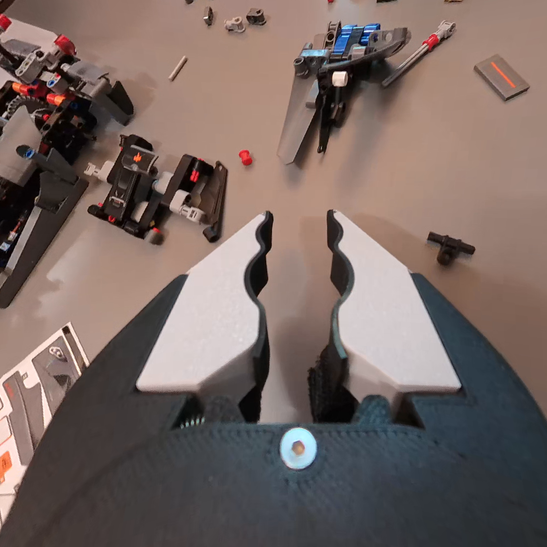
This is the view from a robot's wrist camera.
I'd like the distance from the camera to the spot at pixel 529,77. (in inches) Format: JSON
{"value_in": 6.2}
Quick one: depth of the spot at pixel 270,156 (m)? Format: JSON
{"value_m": 0.194}
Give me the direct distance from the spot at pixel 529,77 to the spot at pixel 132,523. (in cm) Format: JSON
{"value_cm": 26.4}
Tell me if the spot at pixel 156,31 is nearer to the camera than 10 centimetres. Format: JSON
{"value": false}
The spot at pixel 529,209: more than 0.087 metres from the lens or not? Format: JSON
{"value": true}
